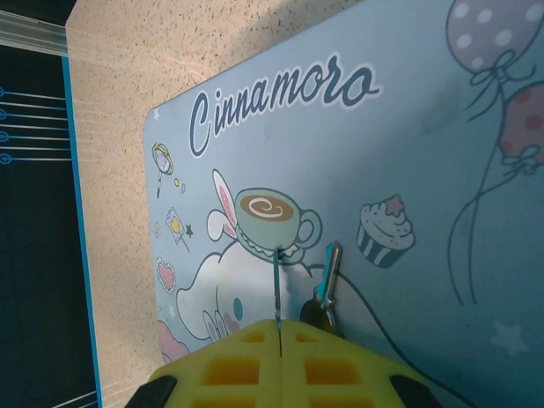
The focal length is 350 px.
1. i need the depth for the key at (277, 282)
In this image, the depth of the key at (277, 282) is roughly 10.2 cm.
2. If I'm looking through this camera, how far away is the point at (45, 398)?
In camera coordinates, the point at (45, 398) has a depth of 58.2 cm.
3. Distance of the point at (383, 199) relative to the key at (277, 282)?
The real-world distance between the key at (277, 282) and the point at (383, 199) is approximately 4.2 cm.
